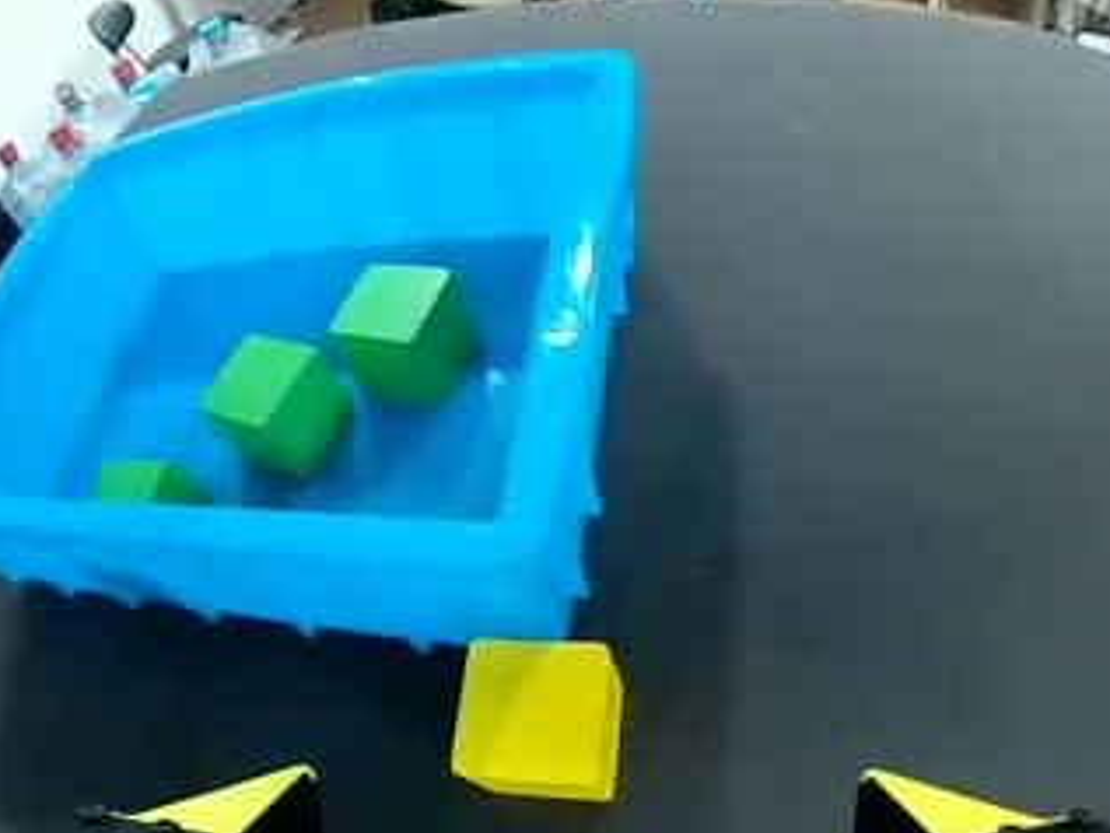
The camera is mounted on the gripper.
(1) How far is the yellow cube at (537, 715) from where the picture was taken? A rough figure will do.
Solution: 6 in
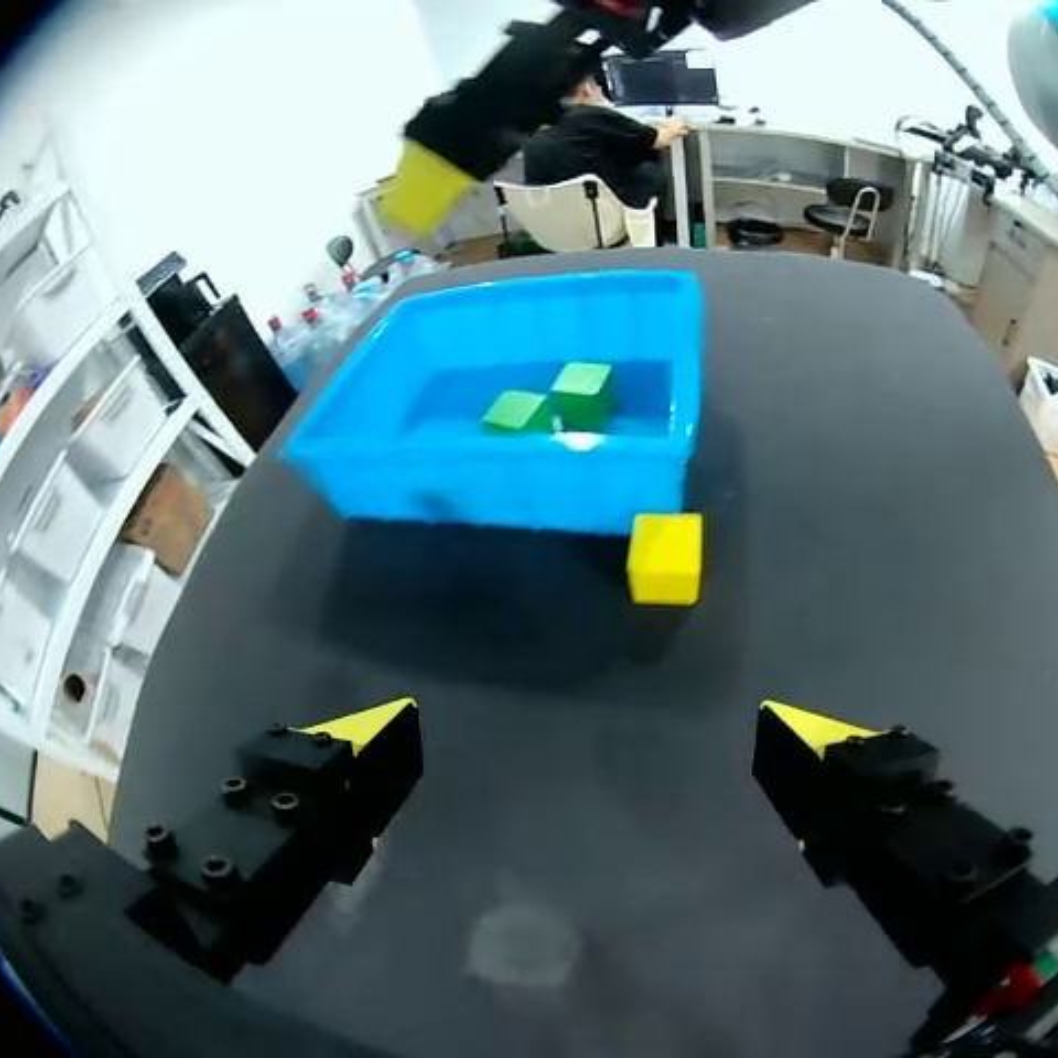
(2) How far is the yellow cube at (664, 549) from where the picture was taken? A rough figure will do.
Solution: 8 in
